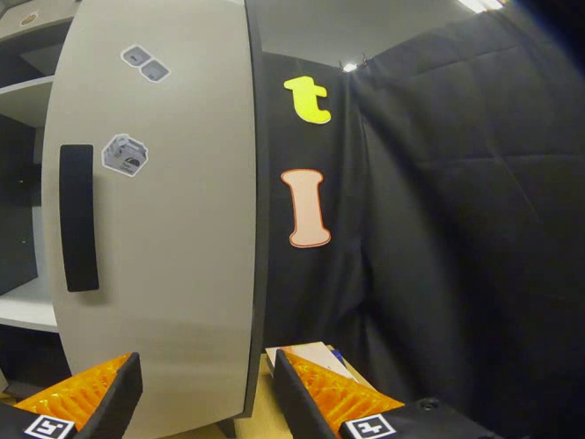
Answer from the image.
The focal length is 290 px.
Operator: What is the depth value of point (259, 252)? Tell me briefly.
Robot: Point (259, 252) sits about 35.3 cm away.
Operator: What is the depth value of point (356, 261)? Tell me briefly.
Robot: Point (356, 261) sits about 108.1 cm away.
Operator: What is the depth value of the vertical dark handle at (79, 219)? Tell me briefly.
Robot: The vertical dark handle at (79, 219) sits about 22.7 cm away.
